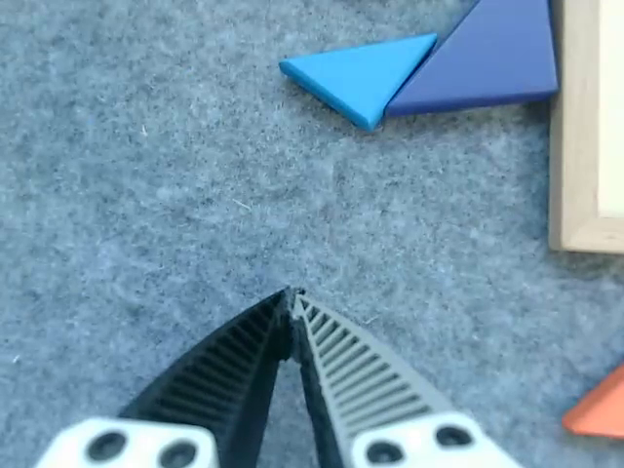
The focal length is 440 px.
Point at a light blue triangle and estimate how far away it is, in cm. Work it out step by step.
Location: (361, 70)
Endpoints: (357, 47), (371, 129)
Span in the image = √((371 − 357)² + (129 − 47)²) = 83 px
Physical span ≈ 2.4 cm
Depth = focal length × physical span ÷ span in the image = 440 × 2.4 ÷ 83 = 12.7 cm
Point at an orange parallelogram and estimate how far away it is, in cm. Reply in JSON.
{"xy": [600, 409], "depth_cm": 11.3}
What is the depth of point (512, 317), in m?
0.125
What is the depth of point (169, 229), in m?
0.139
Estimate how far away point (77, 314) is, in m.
0.141
